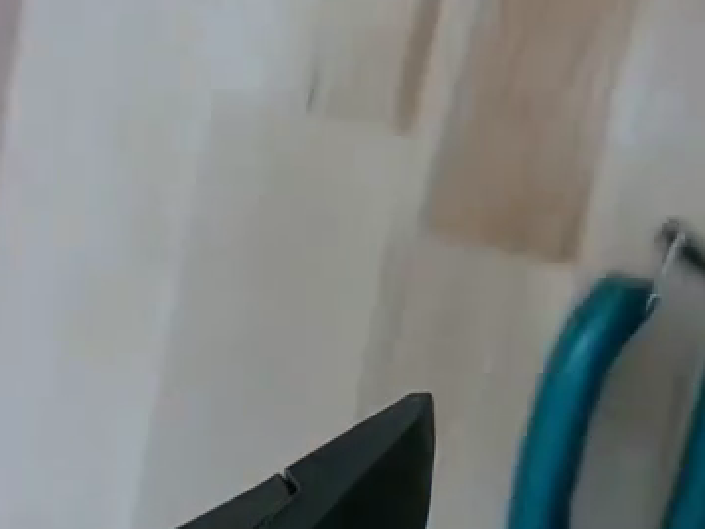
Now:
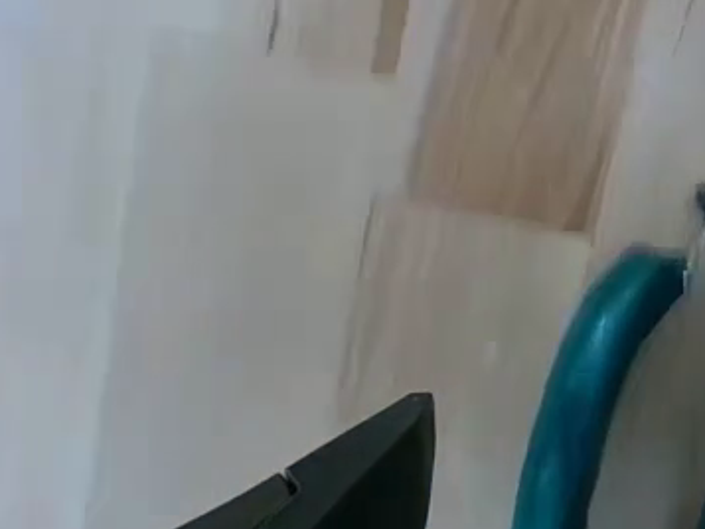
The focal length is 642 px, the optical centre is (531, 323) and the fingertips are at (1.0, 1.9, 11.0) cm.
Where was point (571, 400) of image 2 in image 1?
[556, 406]
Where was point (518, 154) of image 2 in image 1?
[515, 192]
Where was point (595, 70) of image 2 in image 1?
[579, 124]
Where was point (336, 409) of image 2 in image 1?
[354, 414]
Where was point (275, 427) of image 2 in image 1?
[305, 425]
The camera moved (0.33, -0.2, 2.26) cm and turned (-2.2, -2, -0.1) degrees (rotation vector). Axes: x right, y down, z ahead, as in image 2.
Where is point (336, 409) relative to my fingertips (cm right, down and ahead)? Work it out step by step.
Same point in image 1: (354, 414)
Lens distortion: small
Corrected for the turn = (354, 414) rotated by (2.2, 2, 0.1) degrees = (379, 388)
Parallax in x = 379 - 336 = 43 px
Pixels from centre = 379 - 531 = -152 px
Depth = (focal length * move right - pixels from centre * move ahead) / parallax = (642 * 0.33 - (-152) * 2.26) / 43 = (211.86 - (-343.52)) / 43 = 555.38 / 43 = 12.9 cm
Right of the camera = (x - centre x) * depth / focal length = (336 - 531) * 12.9 / 642 = -3.9 cm
Down from the camera = (y - centre y) * depth / focal length = (409 - 323) * 12.9 / 642 = 1.7 cm
From the fingertips = (right, down, depth) - fingertips = (-3.9, 1.7, 12.9) - (1.0, 1.9, 11.0) = (-4.9, -0.2, 1.9) cm
Between the fingers? no
